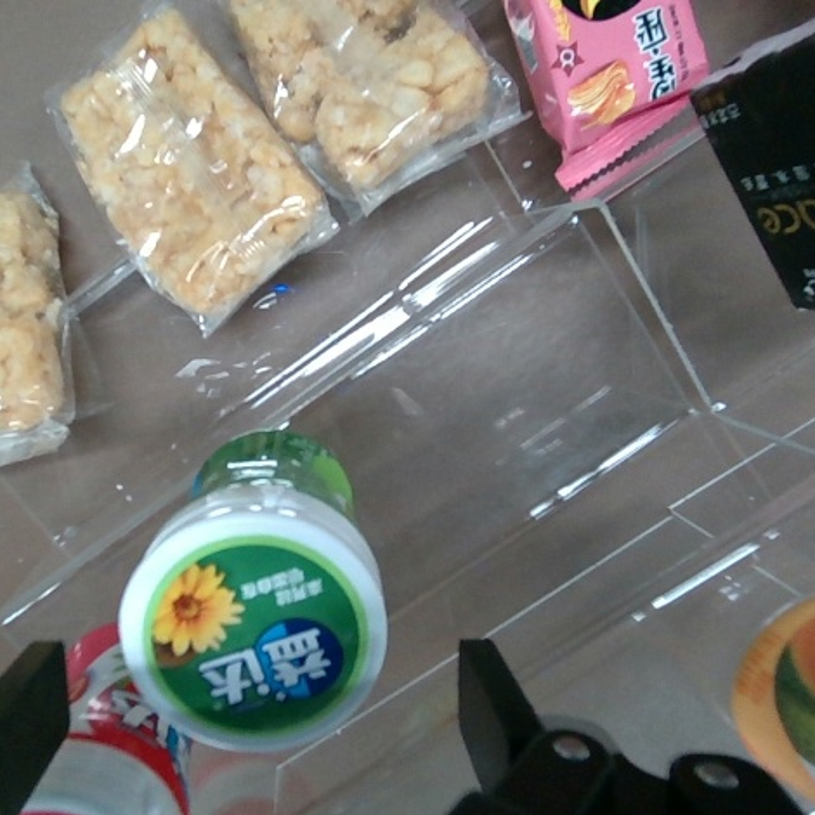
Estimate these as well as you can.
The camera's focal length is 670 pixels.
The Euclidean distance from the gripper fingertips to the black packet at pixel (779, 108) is 7 inches.
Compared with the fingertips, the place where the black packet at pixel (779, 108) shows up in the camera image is higher.
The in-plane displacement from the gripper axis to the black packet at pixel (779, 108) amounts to 5 inches to the right and 5 inches up.
